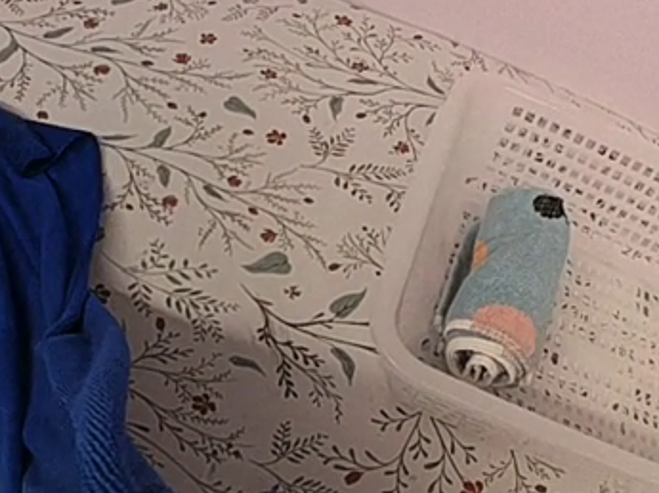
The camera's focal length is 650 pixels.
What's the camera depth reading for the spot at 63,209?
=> 43.5 cm.
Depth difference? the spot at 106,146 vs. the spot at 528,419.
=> 18.2 cm.
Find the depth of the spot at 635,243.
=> 50.0 cm.
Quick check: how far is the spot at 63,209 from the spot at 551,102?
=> 36.6 cm.
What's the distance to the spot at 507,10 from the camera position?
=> 61.8 cm.
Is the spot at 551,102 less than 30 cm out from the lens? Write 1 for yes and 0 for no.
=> 0
